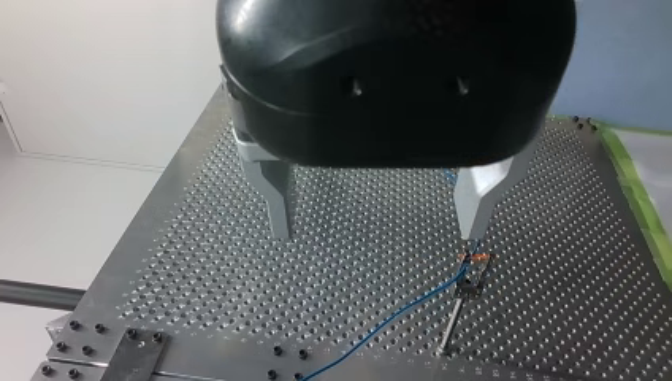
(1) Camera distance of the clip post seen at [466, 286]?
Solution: 50.2 cm or so.
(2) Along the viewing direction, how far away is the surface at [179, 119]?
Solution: Around 172.5 cm.
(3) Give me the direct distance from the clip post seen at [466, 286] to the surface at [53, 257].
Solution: It's about 148.1 cm.
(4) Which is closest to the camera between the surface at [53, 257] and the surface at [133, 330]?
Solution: It looks like the surface at [133, 330] is nearer.
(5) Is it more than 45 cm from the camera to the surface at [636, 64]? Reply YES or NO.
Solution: YES.
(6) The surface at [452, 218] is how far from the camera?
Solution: Roughly 77.5 cm from the viewpoint.
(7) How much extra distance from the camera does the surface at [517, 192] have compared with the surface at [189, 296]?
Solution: 22.0 cm farther.
